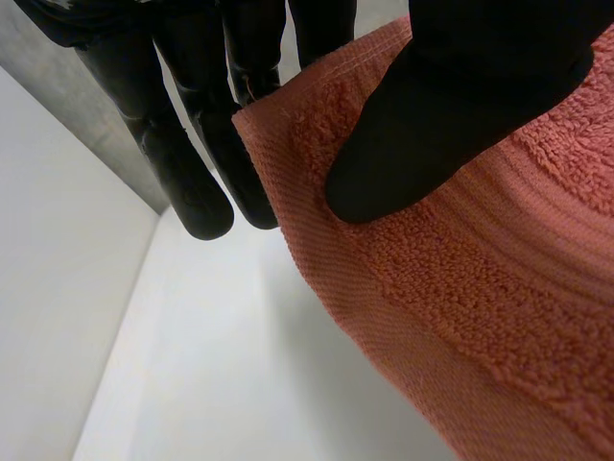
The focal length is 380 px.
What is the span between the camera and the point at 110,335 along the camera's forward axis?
0.349 meters

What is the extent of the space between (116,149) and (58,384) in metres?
0.392

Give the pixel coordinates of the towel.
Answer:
[480,288]

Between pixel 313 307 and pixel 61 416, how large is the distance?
19.9 centimetres

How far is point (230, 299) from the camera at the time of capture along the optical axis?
0.283 meters

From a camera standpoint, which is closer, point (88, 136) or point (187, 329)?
point (187, 329)

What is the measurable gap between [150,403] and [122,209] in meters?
0.344

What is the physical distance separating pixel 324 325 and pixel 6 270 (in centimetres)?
27.0

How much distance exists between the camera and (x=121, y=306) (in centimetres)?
38.6

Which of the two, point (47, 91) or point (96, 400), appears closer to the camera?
point (96, 400)

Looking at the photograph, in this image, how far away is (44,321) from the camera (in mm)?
301

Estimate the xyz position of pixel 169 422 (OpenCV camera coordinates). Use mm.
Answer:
(-83, 112, 223)

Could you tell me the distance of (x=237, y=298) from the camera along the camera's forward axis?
27.9cm

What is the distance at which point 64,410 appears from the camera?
0.876 feet

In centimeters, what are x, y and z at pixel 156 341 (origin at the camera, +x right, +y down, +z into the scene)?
(-12.2, 8.7, 30.2)

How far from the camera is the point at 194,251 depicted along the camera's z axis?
39.6cm

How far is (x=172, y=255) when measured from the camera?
424mm

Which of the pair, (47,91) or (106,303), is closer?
(106,303)
